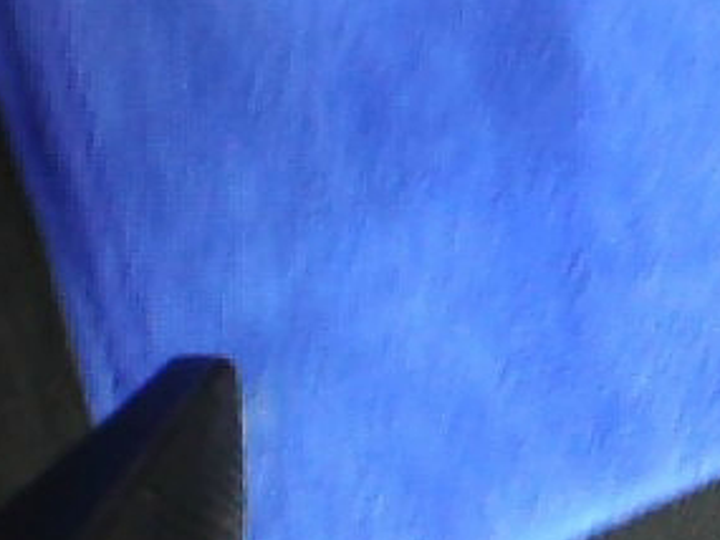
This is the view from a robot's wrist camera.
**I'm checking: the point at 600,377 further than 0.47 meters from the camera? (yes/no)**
no

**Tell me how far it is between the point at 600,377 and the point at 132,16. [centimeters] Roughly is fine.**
9 centimeters

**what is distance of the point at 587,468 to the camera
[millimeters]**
198 millimeters

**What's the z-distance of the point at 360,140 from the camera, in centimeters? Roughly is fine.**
17 centimeters

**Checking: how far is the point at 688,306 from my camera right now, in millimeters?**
197 millimeters

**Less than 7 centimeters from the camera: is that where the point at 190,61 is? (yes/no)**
no

